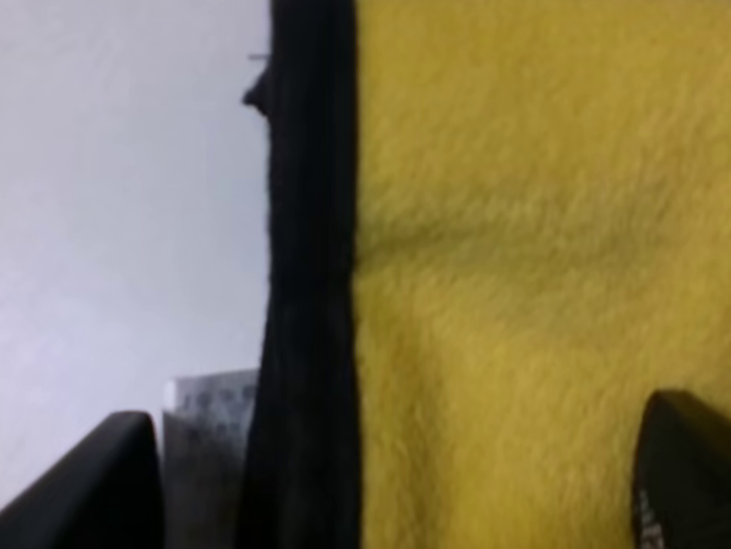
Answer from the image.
The estimated depth of the spot at pixel (16, 25) from the camera is 141 millimetres.
A string stretched from the spot at pixel (477, 153) to the spot at pixel (19, 253) would measure 75 millimetres.
Going straight from the spot at pixel (708, 278) to the spot at pixel (189, 380) covers 71 millimetres.
